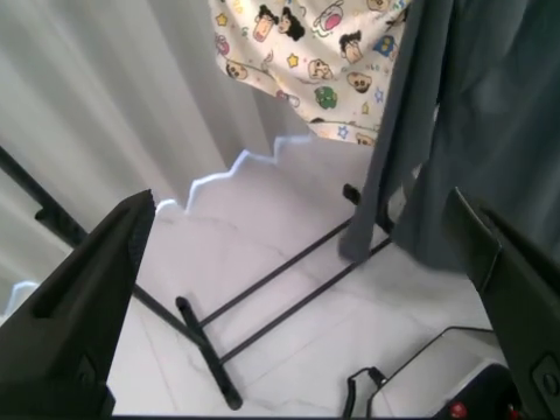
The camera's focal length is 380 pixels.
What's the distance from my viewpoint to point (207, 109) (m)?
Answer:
1.34 m, roughly.
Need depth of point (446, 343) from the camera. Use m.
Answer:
Point (446, 343) sits about 0.82 m away.
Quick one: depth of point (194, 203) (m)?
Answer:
Maybe 1.52 m.
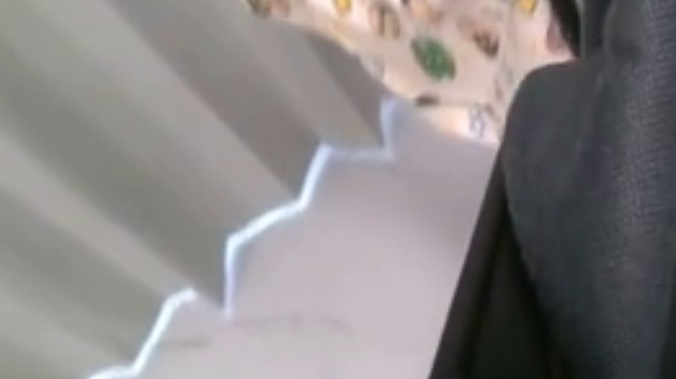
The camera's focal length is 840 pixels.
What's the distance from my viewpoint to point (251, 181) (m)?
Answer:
1.57 m, roughly.
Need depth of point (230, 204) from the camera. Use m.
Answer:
Point (230, 204) sits about 1.59 m away.
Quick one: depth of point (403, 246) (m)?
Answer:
Maybe 1.49 m.
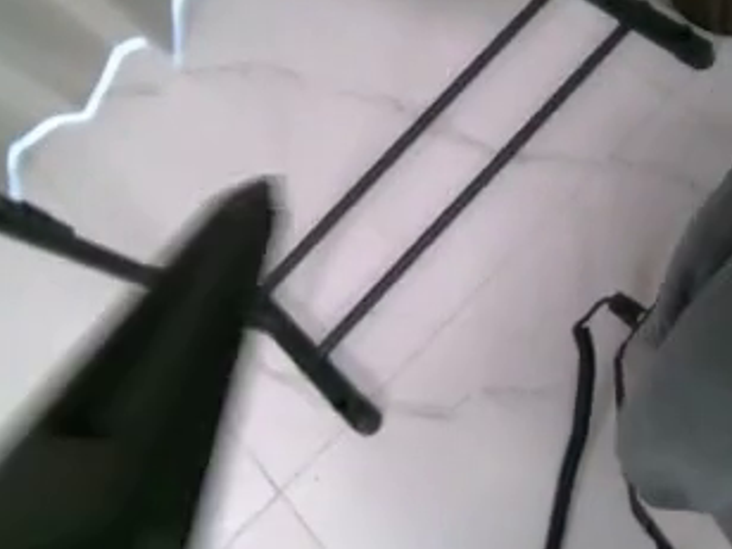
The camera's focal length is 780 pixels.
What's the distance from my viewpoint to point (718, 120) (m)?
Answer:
1.03 m, roughly.
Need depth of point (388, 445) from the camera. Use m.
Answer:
Point (388, 445) sits about 1.08 m away.
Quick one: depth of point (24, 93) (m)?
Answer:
Maybe 1.38 m.
